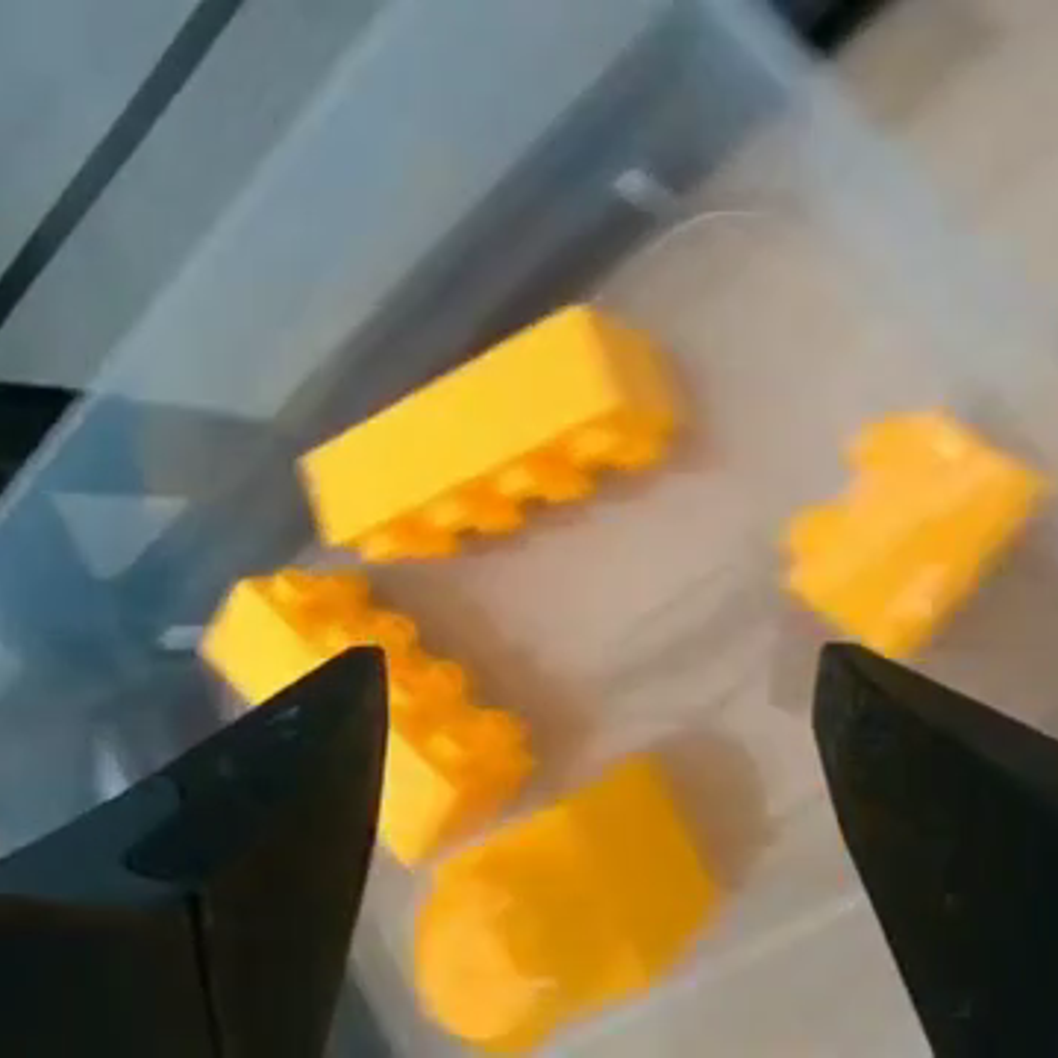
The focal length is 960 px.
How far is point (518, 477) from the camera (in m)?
0.166
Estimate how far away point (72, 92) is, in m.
1.558
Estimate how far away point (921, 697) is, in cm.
9.0
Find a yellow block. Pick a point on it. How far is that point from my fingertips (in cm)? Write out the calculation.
Where the fingertips would meet: at (604, 705), depth: about 11.0 cm
Yellow block: at (551, 409), depth: about 15.8 cm
Ahead = object depth - fingertip depth = 15.8 - 11.0 = 4.8 cm
Right of the fingertips: about -0.4 cm
Down from the fingertips: about -4.0 cm
Total distance = sqrt(ahead^2 + right^2 + down^2) = sqrt(4.8^2 + (-0.4)^2 + (-4.0)^2) = 6.3 cm
